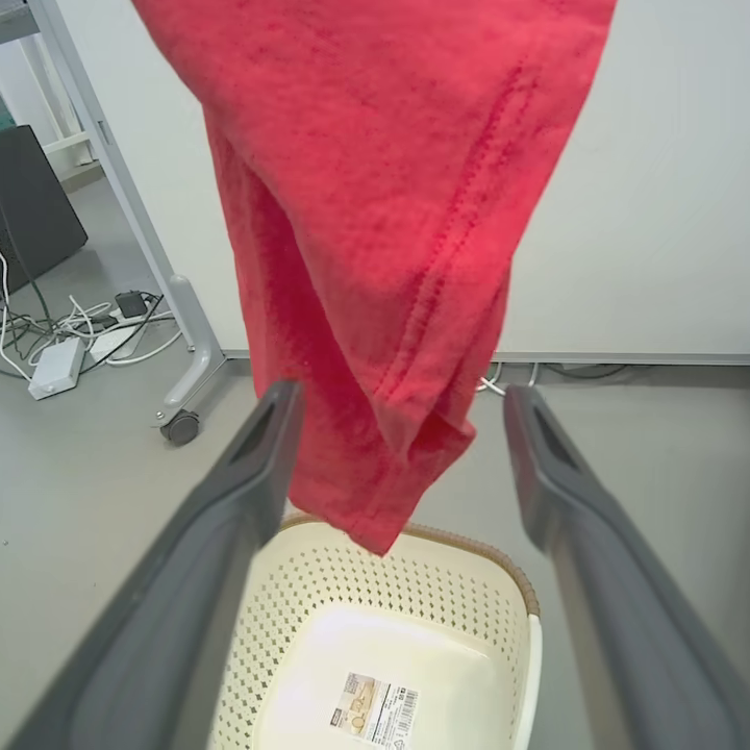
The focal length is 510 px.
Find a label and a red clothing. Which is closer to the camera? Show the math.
Label: pixel (376, 704), depth ≈ 50.9 cm
Red clothing: pixel (391, 105), depth ≈ 10.4 cm
Depths: 10.4 < 50.9
Closer to the camera: red clothing
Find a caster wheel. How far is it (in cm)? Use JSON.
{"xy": [182, 428], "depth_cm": 89.9}
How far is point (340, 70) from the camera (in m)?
0.104
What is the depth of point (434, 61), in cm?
10.1
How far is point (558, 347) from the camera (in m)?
0.806
